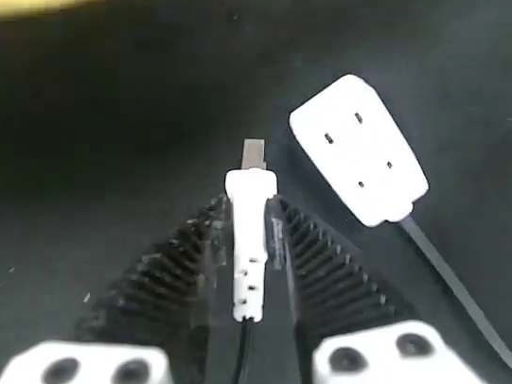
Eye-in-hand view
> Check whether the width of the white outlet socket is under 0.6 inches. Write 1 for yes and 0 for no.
0
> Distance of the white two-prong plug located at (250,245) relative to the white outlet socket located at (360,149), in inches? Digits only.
2.0
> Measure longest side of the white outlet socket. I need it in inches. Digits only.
2.2
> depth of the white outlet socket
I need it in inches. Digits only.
5.7
